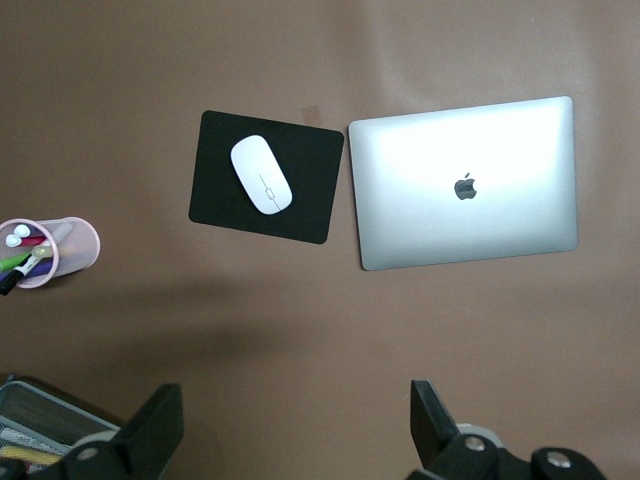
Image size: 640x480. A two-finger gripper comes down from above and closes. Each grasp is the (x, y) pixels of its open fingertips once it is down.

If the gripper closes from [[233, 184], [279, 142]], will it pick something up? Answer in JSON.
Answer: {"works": true}

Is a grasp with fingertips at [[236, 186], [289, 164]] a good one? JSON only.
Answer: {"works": true}

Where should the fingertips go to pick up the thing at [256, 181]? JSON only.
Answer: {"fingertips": [[239, 188], [286, 163]]}

